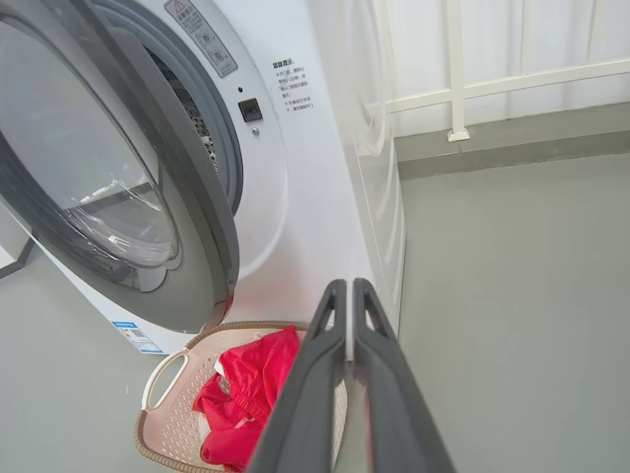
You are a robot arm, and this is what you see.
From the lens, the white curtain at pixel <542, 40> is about 1.09 m away.
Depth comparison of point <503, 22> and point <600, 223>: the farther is point <503, 22>.
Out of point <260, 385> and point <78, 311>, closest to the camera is point <260, 385>.
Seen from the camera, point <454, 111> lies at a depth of 1.26 m.
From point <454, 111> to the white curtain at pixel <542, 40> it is 0.36 m.
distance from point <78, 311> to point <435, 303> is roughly 1.19 m
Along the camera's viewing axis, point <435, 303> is 0.70 m out.
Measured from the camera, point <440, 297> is 0.72 m away.
